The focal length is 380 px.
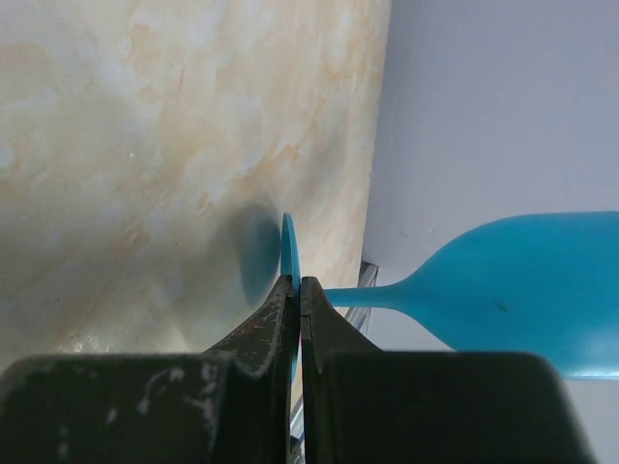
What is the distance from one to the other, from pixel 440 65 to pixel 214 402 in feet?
1.017

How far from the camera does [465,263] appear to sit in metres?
0.151

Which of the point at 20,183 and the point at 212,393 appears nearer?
the point at 212,393

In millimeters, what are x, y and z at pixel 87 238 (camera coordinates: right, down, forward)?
(-54, 1, 92)

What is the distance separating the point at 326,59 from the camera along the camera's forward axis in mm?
177

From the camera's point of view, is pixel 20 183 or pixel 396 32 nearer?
pixel 20 183

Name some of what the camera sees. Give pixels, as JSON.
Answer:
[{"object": "turquoise wine glass", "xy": [522, 290]}]

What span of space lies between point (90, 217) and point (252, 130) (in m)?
0.069

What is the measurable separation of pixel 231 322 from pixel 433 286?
0.091m

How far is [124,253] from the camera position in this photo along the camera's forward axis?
0.104 m

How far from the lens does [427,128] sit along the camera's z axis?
321 mm

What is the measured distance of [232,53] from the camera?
11.8 centimetres

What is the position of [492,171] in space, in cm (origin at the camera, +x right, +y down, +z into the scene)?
(15.5, -5.4, 31.9)

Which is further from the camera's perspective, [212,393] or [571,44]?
[571,44]

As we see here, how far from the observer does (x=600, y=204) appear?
0.969ft

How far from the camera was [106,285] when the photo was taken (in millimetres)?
102

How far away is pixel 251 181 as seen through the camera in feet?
0.498

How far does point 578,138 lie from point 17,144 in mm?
327
